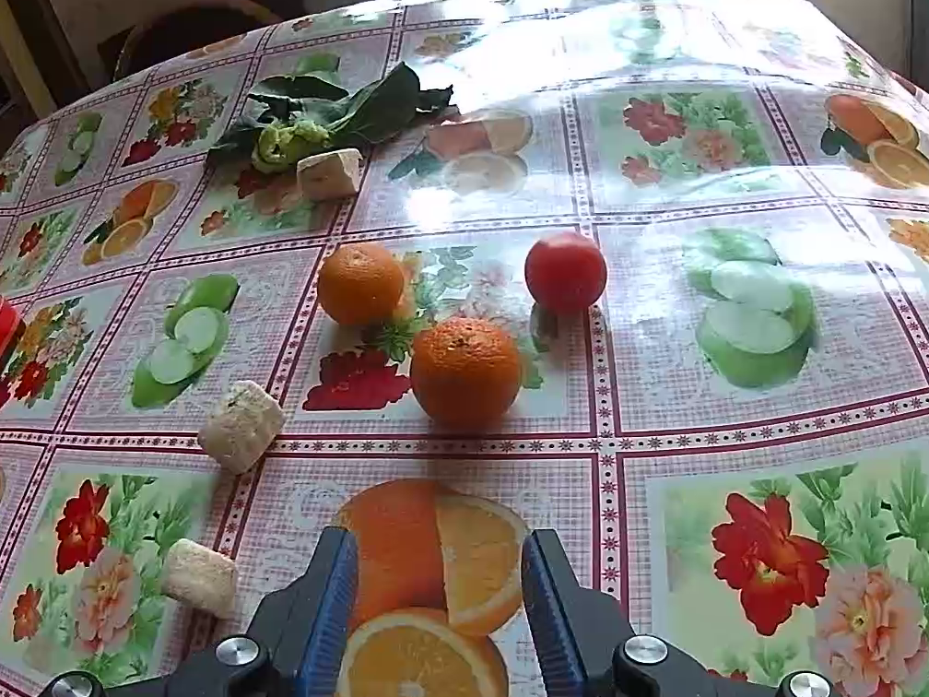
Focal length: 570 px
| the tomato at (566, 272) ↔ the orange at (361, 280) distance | 0.077 m. |
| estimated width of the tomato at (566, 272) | 0.031 m. |
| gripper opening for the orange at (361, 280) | 0.034 m. |
